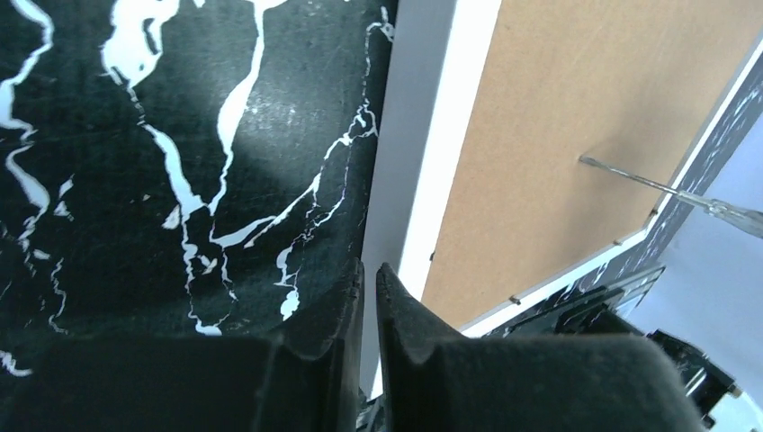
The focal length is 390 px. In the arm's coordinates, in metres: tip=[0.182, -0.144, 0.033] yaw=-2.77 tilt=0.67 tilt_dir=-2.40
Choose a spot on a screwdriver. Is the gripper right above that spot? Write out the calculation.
Screwdriver: pixel (742, 218)
Where the gripper would land: (339, 238)
Offset right in the picture ≈ 0.178 m
Offset up in the picture ≈ -0.010 m, ignoring height (the point only appears above the landing spot because of the viewpoint)
Picture right, in the arm's axes = (cos(yaw), sin(yaw)) = (cos(-2.77), sin(-2.77)) = (-0.932, -0.363)
Picture up, in the arm's axes = (-sin(yaw), cos(yaw)) = (0.363, -0.932)
Move = offset right * picture right + offset up * picture up = 0.178 * (-0.932, -0.363) + (-0.010) * (0.363, -0.932) = (-0.170, -0.055) m
Goal = tip + move = (0.182, -0.144) + (-0.170, -0.055) = (0.012, -0.199) m
Length of the move = sqrt((-0.170)^2 + (-0.055)^2) = 0.179 m
Lined up (within 0.02 m)? 0.179 >= 0.02, so no
